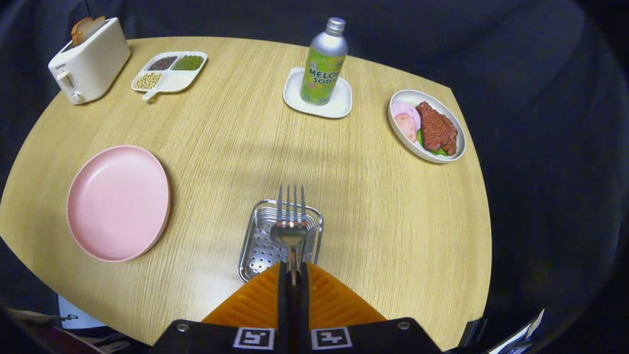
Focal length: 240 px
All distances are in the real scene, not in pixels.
<question>how far is it the spot at pixel 333,264 to the spot at pixel 393,179</question>
<answer>190 mm.</answer>
<question>Estimate how far from the lens the meat dish at 428,126 is.</question>
<answer>433 mm.</answer>
<question>depth from camera for the bare pink plate at 118,203</question>
<answer>270 mm.</answer>
<question>I'm trying to figure out if the spot at pixel 305,150 or the spot at pixel 333,264 is closer to the camera. Which?</question>
<answer>The spot at pixel 333,264.</answer>
<question>If I'm looking through this camera, how far away is the spot at pixel 154,65?</question>
<answer>397 mm.</answer>
